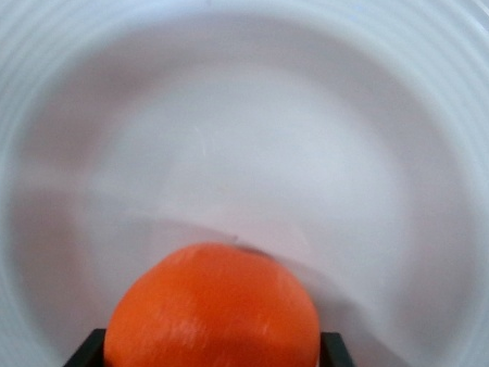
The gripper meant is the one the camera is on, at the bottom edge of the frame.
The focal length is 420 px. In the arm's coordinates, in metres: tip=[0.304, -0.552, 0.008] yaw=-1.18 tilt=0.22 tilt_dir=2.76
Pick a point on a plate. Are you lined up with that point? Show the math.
Plate: at (251, 100)
Going straight down, the gripper lands at: (217, 361)
Gap right in the image ~ 0.014 m
Gap up in the image ~ 0.099 m
Image right, in the arm's axes = (cos(yaw), sin(yaw)) = (cos(-1.18), sin(-1.18)) = (0.381, -0.925)
Image up, in the arm's axes = (-sin(yaw), cos(yaw)) = (0.925, 0.381)
Move = gap right * image right + gap up * image up = 0.014 * (0.381, -0.925) + 0.099 * (0.925, 0.381) = (0.097, 0.025) m
Goal = tip + move = (0.304, -0.552) + (0.097, 0.025) = (0.401, -0.527) m
Distance to move = sqrt(0.097**2 + 0.025**2) = 0.100 m
Lined up (within 0.02 m)? 0.100 >= 0.02, so no
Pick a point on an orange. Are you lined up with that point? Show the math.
Orange: at (211, 350)
Going straight down, the gripper lands at: (217, 361)
Gap right in the image ~ 0.007 m
Gap up in the image ~ 0.031 m
Image right, in the arm's axes = (cos(yaw), sin(yaw)) = (cos(-1.18), sin(-1.18)) = (0.381, -0.925)
Image up, in the arm's axes = (-sin(yaw), cos(yaw)) = (0.925, 0.381)
Move = gap right * image right + gap up * image up = 0.007 * (0.381, -0.925) + 0.031 * (0.925, 0.381) = (0.031, 0.005) m
Goal = tip + move = (0.304, -0.552) + (0.031, 0.005) = (0.335, -0.547) m
Distance to move = sqrt(0.031**2 + 0.005**2) = 0.031 m
Lined up (within 0.02 m)? 0.031 >= 0.02, so no
